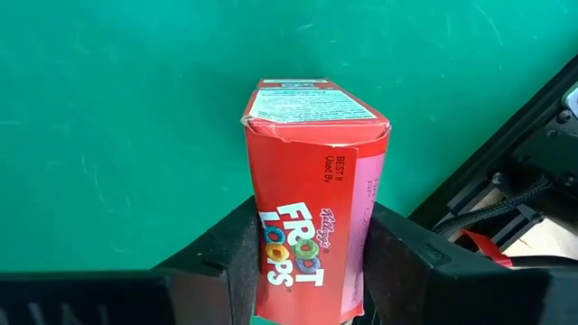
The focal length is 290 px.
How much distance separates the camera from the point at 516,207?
17.7 cm

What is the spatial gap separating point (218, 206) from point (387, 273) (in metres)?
0.159

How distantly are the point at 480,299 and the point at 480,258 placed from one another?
21mm

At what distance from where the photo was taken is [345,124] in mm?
79

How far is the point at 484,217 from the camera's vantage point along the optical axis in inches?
7.28

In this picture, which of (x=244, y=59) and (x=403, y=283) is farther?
(x=244, y=59)

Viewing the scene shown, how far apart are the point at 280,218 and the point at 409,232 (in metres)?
0.035

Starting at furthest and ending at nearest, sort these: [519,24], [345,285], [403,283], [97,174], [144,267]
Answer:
[144,267], [97,174], [519,24], [345,285], [403,283]

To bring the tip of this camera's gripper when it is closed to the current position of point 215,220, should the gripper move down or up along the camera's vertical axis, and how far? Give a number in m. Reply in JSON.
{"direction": "down", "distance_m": 0.026}

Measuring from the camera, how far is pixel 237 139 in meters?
0.201

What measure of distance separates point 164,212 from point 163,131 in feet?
0.203

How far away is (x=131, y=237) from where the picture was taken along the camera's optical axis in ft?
0.737

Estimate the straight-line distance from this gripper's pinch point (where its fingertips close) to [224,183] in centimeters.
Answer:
11.6

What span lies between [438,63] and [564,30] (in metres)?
0.076

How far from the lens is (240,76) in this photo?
0.188 metres

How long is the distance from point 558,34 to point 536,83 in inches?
1.16

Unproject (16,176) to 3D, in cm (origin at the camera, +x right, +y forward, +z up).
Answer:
(-19.3, 20.9, -1.1)

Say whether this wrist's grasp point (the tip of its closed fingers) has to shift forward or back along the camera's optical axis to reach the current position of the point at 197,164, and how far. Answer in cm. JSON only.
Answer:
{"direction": "forward", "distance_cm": 9.7}

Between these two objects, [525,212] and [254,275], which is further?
[525,212]

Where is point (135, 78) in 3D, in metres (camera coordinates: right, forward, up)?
(-0.098, 0.188, 0.053)

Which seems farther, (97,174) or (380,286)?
(97,174)

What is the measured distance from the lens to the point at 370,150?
78mm

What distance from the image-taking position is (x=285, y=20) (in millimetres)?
177

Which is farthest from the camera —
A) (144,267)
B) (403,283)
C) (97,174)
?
(144,267)

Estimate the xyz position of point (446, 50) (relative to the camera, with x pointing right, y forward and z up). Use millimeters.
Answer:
(99, 183, 69)

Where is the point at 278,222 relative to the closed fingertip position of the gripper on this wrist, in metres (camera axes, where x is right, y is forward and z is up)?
(-0.013, -0.024, 0.001)

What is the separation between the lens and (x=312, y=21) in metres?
0.178
